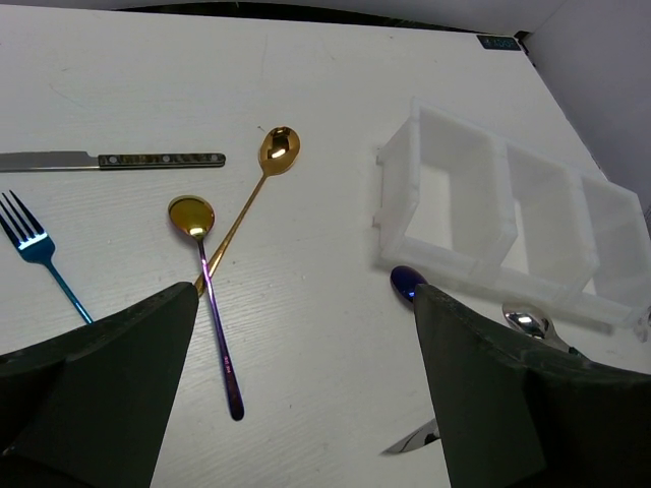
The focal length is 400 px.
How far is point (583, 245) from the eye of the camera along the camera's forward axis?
45.6 centimetres

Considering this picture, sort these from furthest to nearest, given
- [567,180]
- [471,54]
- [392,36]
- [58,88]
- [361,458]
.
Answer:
[471,54], [392,36], [567,180], [58,88], [361,458]

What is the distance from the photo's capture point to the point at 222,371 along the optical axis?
1.095 feet

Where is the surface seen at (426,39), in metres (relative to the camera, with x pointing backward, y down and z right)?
(-0.645, -0.340, 0.177)

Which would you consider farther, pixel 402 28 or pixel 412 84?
pixel 402 28

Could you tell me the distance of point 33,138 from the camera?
0.350 meters

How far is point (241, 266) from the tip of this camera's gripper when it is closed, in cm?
23.6

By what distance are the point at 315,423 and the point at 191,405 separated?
10.7 centimetres

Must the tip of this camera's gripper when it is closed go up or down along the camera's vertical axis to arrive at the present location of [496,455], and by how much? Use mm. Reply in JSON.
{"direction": "down", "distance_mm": 26}

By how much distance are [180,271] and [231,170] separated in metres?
0.122

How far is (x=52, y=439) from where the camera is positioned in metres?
0.071

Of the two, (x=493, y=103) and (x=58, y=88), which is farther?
(x=493, y=103)

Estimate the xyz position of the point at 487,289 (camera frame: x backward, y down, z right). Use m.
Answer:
(-0.478, 0.050, 0.204)

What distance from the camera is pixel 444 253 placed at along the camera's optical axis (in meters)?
0.419

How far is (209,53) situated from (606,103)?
0.704 m

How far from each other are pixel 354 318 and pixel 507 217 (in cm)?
19.6

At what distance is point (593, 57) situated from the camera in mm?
724

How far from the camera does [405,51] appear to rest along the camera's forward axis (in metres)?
0.609

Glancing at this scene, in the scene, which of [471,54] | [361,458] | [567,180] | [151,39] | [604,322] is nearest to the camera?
[361,458]

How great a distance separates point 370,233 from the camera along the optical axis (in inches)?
17.63

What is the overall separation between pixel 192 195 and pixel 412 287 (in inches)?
9.57

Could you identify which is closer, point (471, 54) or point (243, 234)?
point (243, 234)

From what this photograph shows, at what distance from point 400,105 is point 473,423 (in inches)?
20.68

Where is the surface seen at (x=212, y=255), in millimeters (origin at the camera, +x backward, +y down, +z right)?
(-370, 7, -98)

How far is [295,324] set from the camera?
0.374 meters

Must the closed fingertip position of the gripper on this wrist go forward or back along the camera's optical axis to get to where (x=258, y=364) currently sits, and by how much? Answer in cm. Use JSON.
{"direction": "forward", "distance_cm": 19.7}

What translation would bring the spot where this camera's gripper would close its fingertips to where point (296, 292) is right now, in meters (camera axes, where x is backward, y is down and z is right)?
(-0.238, 0.026, -0.015)
